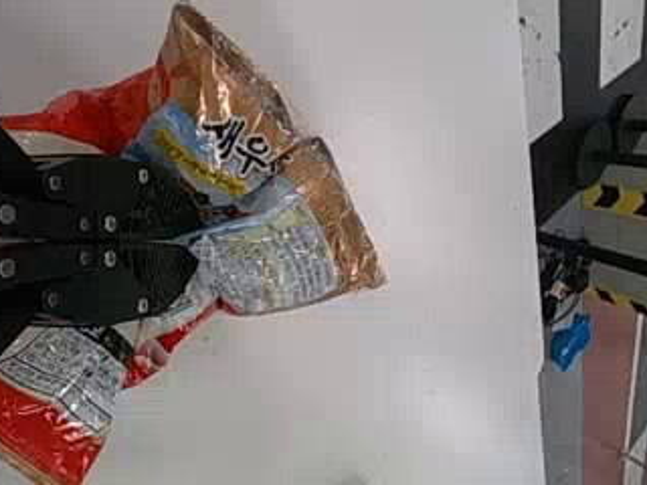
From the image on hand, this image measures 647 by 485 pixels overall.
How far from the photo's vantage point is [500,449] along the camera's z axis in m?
0.677

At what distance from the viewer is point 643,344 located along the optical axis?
144.27 inches

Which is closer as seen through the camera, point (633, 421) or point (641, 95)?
point (641, 95)

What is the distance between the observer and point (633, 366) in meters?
3.683

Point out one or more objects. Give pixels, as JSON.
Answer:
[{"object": "snack bag", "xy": [269, 251]}]

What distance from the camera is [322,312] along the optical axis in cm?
36.4

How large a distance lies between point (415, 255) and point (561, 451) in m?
3.613

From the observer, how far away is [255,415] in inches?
13.99

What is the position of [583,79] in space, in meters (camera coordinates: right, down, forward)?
(1.161, -0.730, 1.915)

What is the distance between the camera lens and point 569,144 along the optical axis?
200.3cm

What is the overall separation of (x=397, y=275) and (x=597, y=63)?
2110 millimetres

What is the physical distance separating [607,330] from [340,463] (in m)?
3.303

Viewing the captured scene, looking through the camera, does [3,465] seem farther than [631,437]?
No

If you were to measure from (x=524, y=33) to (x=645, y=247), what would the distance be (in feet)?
4.177

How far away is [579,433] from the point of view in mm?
3336

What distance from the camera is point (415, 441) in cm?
51.3

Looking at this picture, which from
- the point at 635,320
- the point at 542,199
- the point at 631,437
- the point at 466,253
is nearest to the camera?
the point at 466,253

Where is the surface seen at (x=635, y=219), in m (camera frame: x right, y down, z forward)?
(1.525, -0.114, 2.088)
